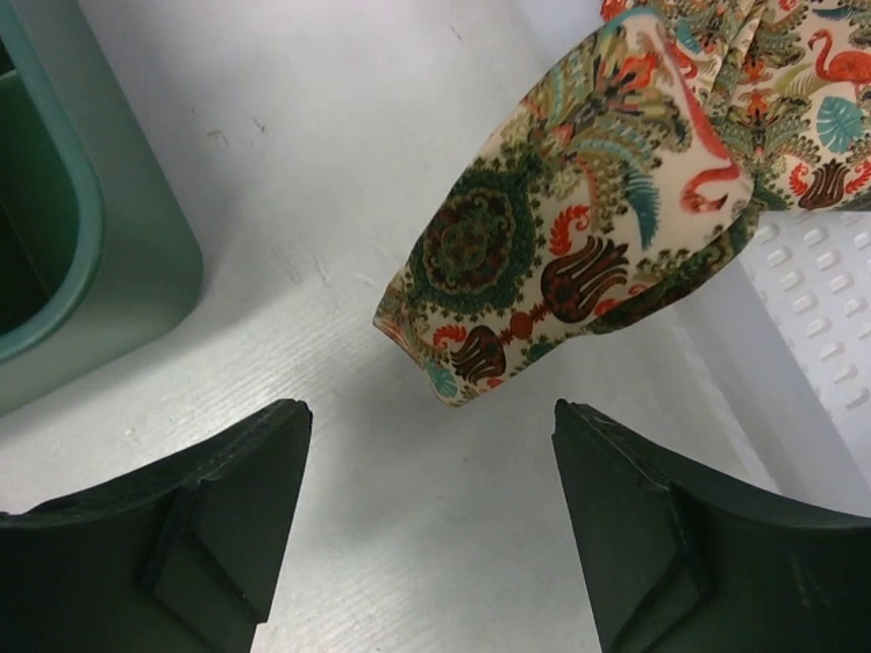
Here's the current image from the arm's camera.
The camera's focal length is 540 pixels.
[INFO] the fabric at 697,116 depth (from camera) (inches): 3.2
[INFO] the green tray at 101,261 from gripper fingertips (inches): 3.3
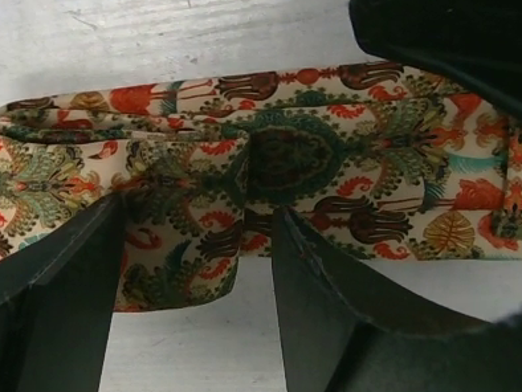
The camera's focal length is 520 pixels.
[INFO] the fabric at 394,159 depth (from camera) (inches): 5.9
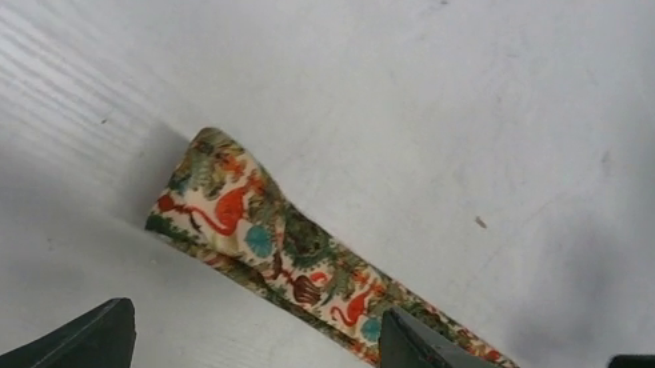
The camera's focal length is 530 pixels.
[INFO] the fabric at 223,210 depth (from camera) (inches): 7.0
